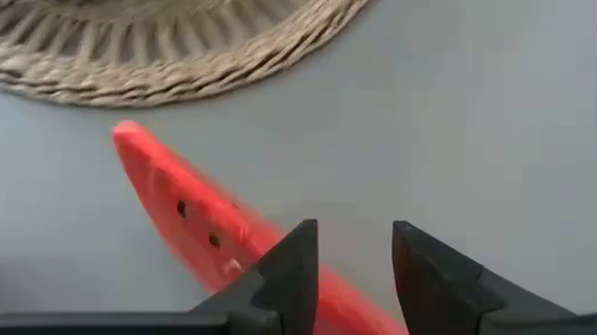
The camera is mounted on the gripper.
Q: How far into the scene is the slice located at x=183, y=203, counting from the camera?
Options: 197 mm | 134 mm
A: 134 mm
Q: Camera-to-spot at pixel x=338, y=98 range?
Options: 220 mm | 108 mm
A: 220 mm
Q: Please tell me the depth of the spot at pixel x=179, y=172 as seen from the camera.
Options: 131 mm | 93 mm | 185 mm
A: 131 mm
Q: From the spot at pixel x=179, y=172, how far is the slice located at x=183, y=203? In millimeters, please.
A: 11 mm.
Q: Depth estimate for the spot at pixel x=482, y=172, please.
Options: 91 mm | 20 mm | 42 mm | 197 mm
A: 197 mm
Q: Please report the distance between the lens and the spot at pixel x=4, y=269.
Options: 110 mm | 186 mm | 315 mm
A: 186 mm
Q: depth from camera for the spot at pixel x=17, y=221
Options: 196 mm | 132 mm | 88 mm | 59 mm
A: 196 mm
